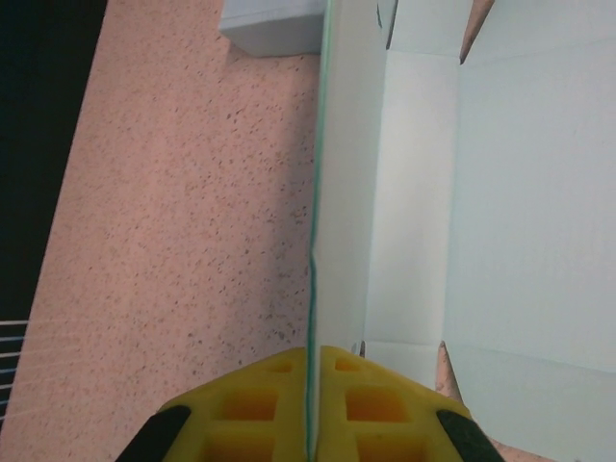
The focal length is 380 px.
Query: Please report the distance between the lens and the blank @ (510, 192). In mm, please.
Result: 176 millimeters.
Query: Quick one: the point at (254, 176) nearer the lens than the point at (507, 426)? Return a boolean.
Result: False
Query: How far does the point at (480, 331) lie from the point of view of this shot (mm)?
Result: 174 millimeters.
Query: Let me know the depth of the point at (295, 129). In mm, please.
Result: 255 millimeters.
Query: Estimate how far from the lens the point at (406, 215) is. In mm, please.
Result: 187 millimeters.
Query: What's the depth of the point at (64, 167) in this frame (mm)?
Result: 432 millimeters.
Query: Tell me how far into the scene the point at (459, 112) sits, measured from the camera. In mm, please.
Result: 191 millimeters.
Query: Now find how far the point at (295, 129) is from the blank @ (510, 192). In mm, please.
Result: 141 millimeters.
